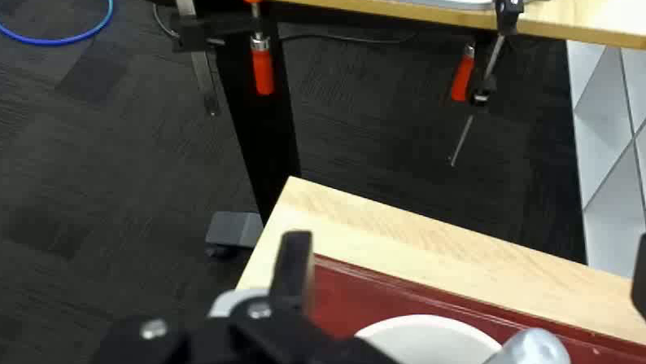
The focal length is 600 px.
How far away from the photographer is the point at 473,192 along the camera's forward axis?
1.40 meters

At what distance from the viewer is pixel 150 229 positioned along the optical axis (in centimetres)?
137.7

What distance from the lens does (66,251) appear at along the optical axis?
1.36 meters

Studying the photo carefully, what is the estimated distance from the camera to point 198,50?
667 mm

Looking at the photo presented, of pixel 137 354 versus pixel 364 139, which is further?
pixel 364 139

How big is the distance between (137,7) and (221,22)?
3.984ft

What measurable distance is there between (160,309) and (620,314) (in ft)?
3.52

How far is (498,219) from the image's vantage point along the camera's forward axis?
4.480 feet

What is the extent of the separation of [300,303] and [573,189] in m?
1.42

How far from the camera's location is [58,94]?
1.59 m

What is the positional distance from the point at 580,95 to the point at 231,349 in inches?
61.53

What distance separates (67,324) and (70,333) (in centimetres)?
2.2

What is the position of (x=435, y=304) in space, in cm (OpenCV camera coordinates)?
(6.3, 6.8, 32.8)

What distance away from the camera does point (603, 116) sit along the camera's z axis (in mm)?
1304

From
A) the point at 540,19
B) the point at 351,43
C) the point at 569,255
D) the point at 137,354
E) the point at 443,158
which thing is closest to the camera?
the point at 137,354

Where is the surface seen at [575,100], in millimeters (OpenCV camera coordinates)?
(655, -211, 1510)

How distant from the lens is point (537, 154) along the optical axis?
4.770 feet

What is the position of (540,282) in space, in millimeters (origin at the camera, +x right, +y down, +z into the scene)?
(140, 65, 375)

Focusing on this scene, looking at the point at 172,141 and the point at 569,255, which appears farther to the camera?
the point at 172,141

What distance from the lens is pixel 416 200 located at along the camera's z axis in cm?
139.5

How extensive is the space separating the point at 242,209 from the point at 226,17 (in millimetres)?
787

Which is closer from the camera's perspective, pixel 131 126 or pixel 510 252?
pixel 510 252

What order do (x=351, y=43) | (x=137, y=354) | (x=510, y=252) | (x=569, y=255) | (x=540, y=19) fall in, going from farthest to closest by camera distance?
1. (x=351, y=43)
2. (x=569, y=255)
3. (x=540, y=19)
4. (x=510, y=252)
5. (x=137, y=354)
